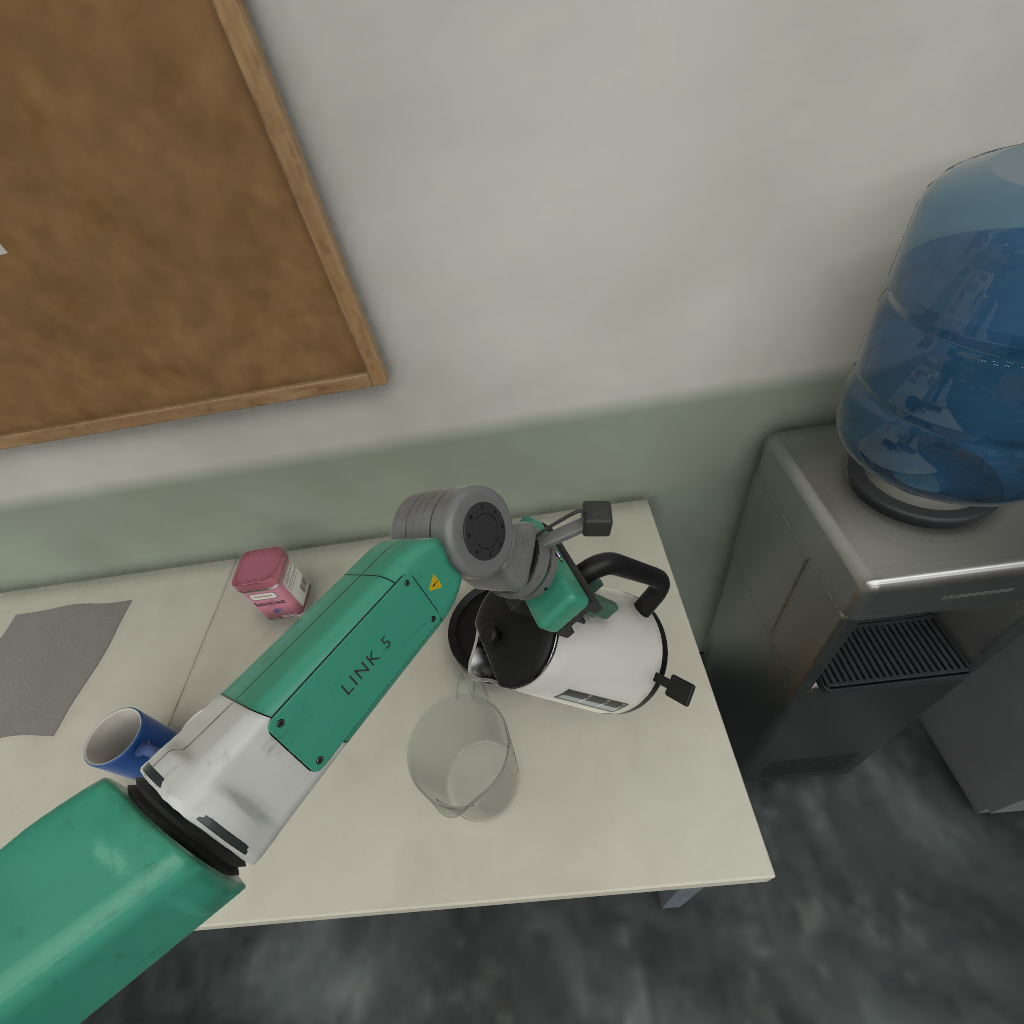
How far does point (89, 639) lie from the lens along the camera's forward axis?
0.936 m

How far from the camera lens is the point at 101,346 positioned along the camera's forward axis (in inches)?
26.04

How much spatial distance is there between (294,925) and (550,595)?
1.451 metres

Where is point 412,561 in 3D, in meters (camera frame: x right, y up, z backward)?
(-0.066, -0.033, -0.326)

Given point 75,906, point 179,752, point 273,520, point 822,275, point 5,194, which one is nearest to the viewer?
point 75,906

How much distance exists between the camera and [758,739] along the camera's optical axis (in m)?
1.099

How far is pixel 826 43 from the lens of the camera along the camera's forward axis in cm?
49.1

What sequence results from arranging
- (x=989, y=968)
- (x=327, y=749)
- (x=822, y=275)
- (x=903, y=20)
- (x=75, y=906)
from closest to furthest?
(x=75, y=906) → (x=327, y=749) → (x=903, y=20) → (x=822, y=275) → (x=989, y=968)

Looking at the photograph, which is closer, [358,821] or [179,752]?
[179,752]

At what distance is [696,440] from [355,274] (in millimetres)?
602

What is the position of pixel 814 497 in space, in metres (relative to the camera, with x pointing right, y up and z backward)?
(0.457, 0.022, -0.741)

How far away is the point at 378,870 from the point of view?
24.20 inches

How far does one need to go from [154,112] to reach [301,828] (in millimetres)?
846

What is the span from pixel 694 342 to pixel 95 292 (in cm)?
79.6

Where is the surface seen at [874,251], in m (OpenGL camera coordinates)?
(0.475, 0.341, -0.642)

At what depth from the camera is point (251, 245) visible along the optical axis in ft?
1.908

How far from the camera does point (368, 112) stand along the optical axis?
1.675 feet

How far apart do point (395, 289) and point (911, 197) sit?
648mm

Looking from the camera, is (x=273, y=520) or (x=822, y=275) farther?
(x=273, y=520)

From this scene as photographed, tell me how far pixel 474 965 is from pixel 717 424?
1.359 m

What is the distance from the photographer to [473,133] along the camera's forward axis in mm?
528

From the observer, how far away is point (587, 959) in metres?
1.155

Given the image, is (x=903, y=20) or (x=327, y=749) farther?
(x=903, y=20)
